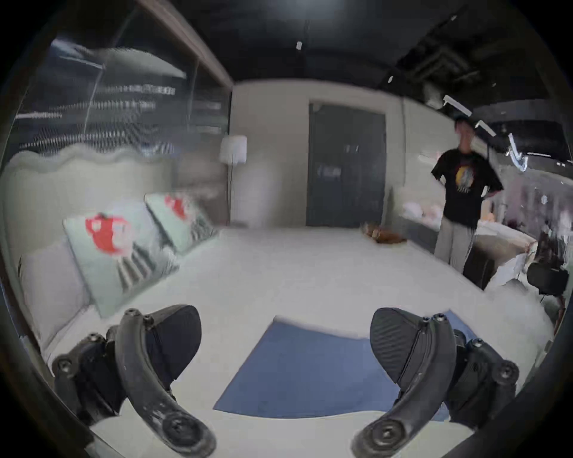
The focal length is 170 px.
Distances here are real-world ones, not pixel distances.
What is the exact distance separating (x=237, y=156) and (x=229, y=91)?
5.268ft

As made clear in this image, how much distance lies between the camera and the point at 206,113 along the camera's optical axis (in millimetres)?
1758

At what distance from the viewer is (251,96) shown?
2.38 m

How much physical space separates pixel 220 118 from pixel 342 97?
2.11 m

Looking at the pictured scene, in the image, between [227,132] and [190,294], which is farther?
[227,132]

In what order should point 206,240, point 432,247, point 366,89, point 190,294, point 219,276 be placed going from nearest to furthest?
1. point 190,294
2. point 219,276
3. point 206,240
4. point 432,247
5. point 366,89

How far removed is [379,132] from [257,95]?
229.4 centimetres

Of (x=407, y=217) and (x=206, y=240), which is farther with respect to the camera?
(x=407, y=217)

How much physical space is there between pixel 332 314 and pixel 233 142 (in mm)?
2121

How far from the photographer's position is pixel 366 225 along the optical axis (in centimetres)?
125.3

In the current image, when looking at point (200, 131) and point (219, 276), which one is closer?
point (219, 276)

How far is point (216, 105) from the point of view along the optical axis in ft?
6.51

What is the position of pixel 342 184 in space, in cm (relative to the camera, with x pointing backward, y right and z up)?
(-277.3, 96.1, 76.0)

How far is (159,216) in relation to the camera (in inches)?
30.29

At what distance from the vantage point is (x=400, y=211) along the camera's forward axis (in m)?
2.58

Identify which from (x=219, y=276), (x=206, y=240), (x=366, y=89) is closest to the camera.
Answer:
(x=219, y=276)

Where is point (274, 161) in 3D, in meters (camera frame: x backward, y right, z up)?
(-2.696, -0.211, 1.120)

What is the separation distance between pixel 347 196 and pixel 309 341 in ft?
9.18

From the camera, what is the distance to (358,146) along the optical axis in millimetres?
2571

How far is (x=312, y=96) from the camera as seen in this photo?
2347 mm

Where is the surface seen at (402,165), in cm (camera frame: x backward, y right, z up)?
(-259.0, 217.2, 119.2)

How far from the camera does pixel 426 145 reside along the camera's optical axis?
7.888ft

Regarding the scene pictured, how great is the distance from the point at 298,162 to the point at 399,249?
7.305 feet
